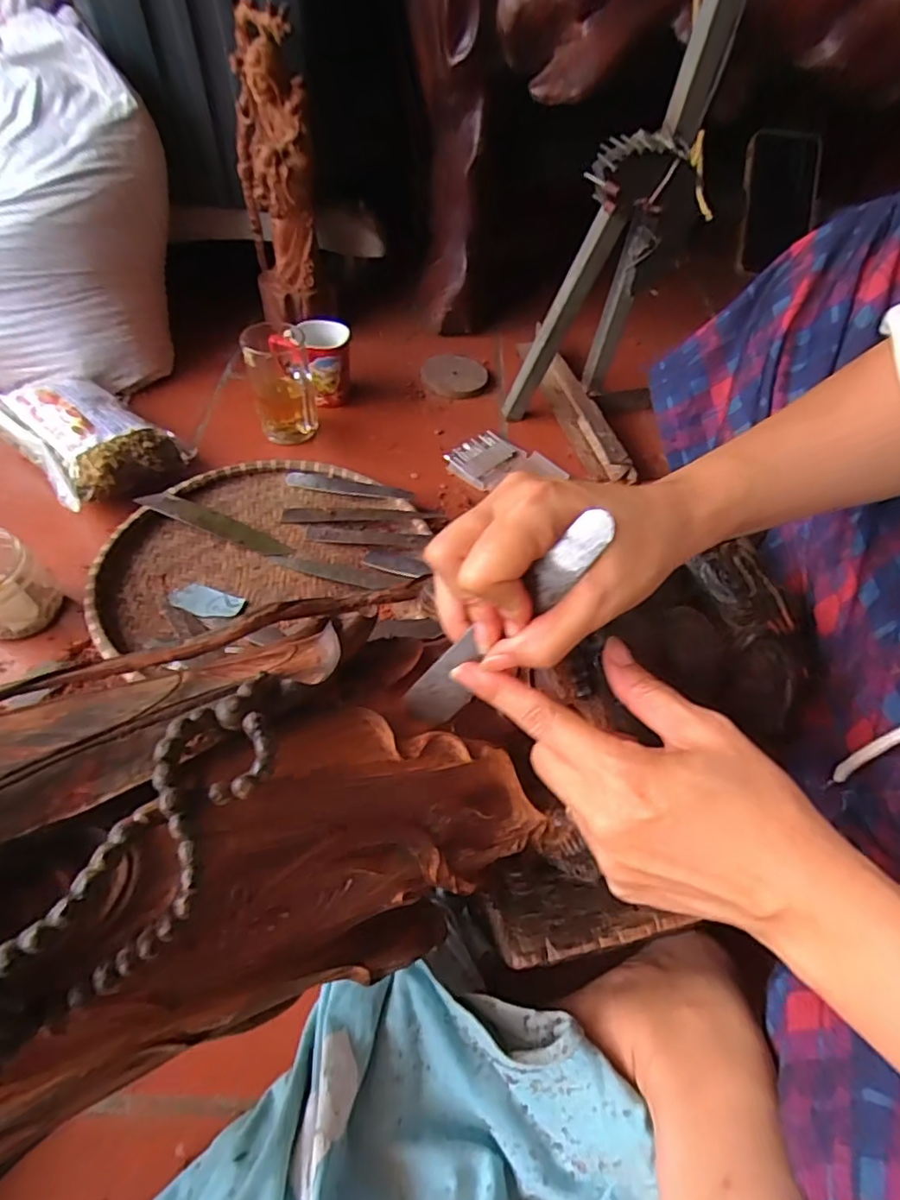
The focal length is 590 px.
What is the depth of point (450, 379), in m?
0.877
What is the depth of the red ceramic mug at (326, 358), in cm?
81.0
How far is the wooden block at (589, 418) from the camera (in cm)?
79.0
